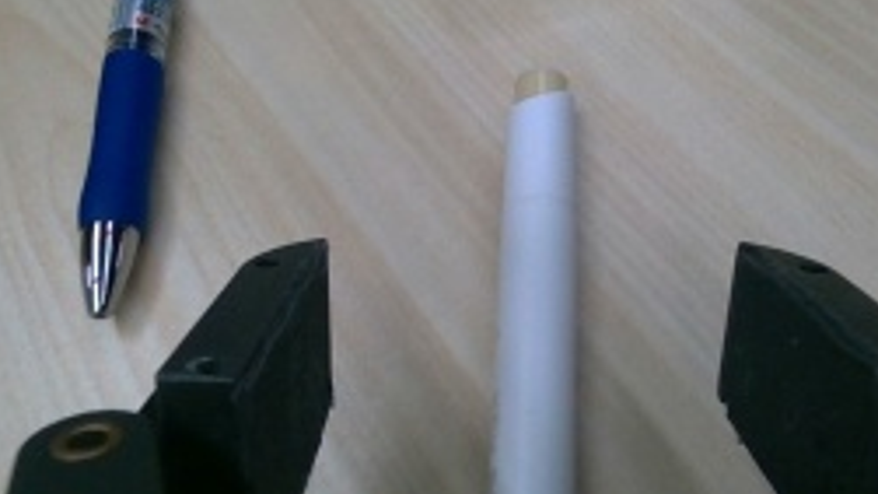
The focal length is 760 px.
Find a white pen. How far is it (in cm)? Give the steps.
Position in the image: (536, 345)
Endpoints: (496, 364), (573, 364)
Size in the image = 573 − 496 = 77 px
Physical size ≈ 1.2 cm
Distance from the camera = focal length × physical size ÷ size in the image = 760 × 1.2 ÷ 77 = 11.8 cm
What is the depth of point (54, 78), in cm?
16.3
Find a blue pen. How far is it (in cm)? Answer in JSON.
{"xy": [138, 43], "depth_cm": 15.3}
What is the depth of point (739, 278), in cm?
9.3
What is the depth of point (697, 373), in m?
0.13
